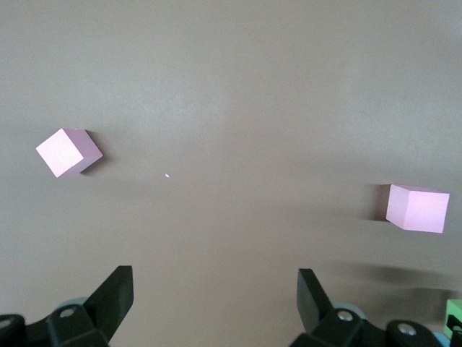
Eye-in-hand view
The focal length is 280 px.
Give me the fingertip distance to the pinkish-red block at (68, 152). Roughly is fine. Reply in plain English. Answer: Looks like 405 mm.
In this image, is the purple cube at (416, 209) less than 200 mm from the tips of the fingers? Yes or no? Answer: No
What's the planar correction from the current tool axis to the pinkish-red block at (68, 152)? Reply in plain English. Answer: Move the gripper 261 mm to the left and 76 mm up.
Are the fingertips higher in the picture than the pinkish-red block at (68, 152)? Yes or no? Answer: No.
